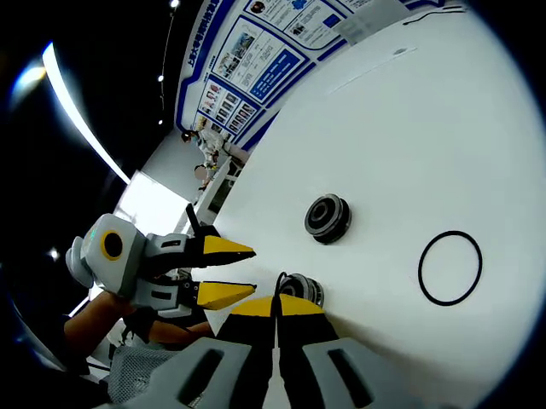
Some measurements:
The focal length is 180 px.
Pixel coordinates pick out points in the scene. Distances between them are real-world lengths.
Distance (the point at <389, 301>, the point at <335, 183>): 5.4 in
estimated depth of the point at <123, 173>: 100.8 in
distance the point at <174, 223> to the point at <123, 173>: 64.2 in
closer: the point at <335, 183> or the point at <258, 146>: the point at <335, 183>
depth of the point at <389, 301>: 3.3 in
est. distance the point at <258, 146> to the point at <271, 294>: 25.5 in
